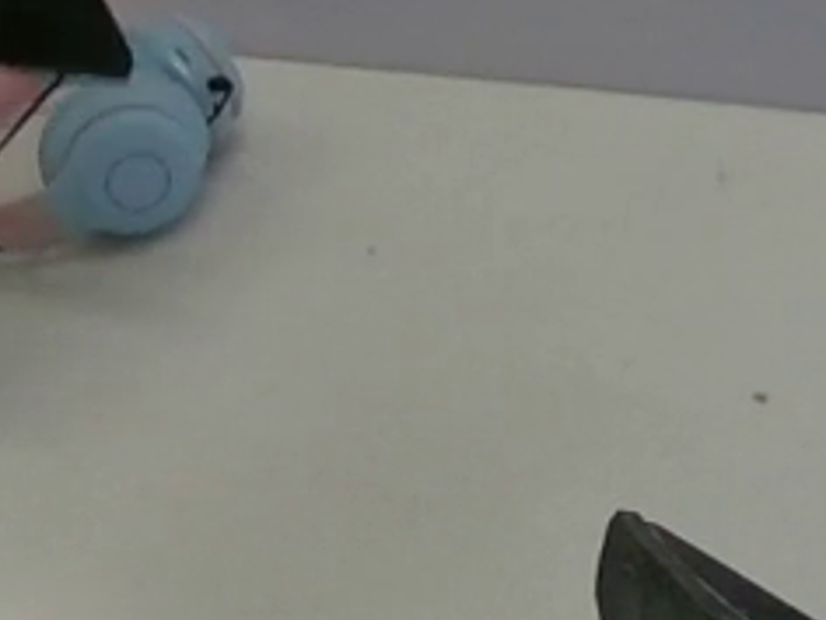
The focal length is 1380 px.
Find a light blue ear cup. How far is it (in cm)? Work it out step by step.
Position in the image: (127, 145)
Opposite edges: (63, 95), (205, 163)
Span in pixels = √((205 - 63)² + (163 - 95)²) = 157 px
Physical span ≈ 7.9 cm
Depth = focal length × physical span / span in pixels = 1380 × 7.9 / 157 = 69.4 cm
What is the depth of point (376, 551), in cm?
52.5
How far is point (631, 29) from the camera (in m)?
0.72
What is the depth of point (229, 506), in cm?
55.9
